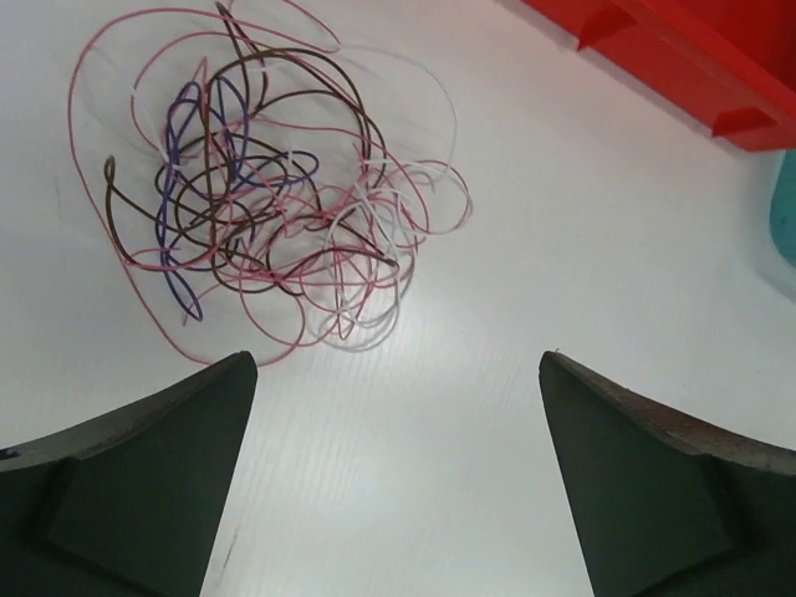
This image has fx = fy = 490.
how far do I still have to push forward to be even with the red tray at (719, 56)
Report lengths in cm. Number only.
Answer: 21.4
Looking down from my wrist, is the red tray off to my left?
Answer: no
